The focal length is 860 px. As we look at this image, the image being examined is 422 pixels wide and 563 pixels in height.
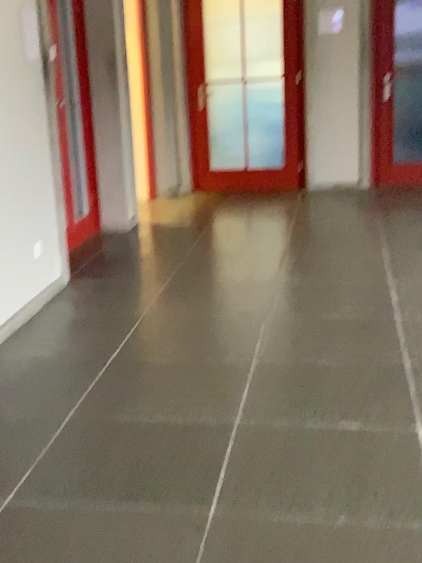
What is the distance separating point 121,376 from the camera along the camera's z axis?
392cm

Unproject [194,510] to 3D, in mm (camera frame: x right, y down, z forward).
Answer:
(-52, 724, 2756)

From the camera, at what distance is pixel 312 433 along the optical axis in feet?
10.8

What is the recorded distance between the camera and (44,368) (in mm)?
4088

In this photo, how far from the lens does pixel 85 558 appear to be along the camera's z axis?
2.52 meters

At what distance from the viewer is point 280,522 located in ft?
8.80

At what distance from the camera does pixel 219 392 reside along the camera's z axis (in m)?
3.71

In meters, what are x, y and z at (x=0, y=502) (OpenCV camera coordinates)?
(-0.70, 0.73, 2.85)

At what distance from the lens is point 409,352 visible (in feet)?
13.5

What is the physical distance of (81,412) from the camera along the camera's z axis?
11.6 feet

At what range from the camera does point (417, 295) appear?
498 cm
